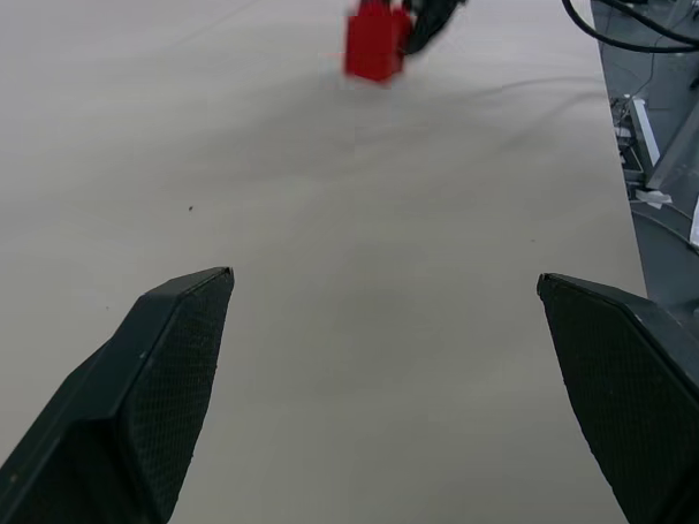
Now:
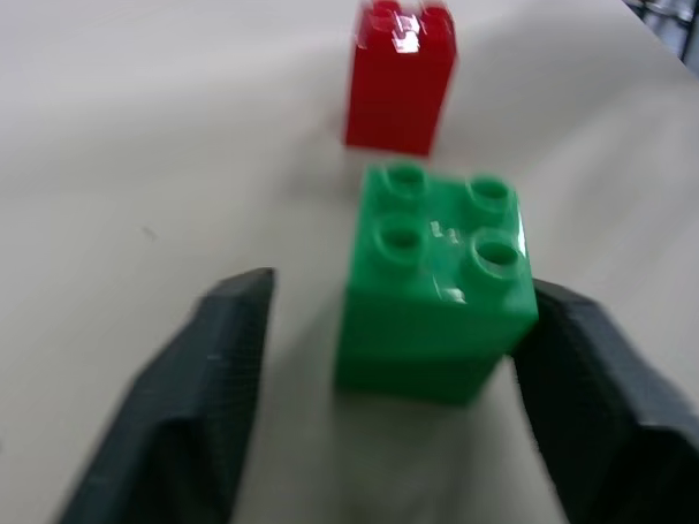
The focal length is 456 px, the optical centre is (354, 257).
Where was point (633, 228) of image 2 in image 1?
[531, 193]
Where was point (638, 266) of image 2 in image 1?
[520, 207]
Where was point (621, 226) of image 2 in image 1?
[524, 191]
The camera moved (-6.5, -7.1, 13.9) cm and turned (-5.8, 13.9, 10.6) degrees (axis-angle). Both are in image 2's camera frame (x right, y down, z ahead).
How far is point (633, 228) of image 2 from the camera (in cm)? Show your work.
Match in image 1: (531, 193)
Lens distortion: small
Corrected for the turn = (531, 193) rotated by (5.8, -13.9, -10.6) degrees = (397, 130)
Shift in x = 397 − 633 = -236 px
Pixels from centre = 397 − 354 = 43 px
Depth = (focal length × move right − pixels from centre × move ahead) / shift = (456 × (-6.5) − 43 × 13.9) / (-236) = (-2964 − 597.7) / (-236) = -3561.7 / (-236) = 15.1 cm
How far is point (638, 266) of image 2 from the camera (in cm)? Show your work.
Match in image 1: (520, 207)
Lens distortion: small
Corrected for the turn = (520, 207) rotated by (5.8, -13.9, -10.6) degrees = (390, 145)
Shift in x = 390 − 638 = -248 px
Pixels from centre = 390 − 354 = 36 px
Depth = (focal length × move right − pixels from centre × move ahead) / shift = (456 × (-6.5) − 36 × 13.9) / (-248) = (-2964 − 500.4) / (-248) = -3464.4 / (-248) = 14.0 cm
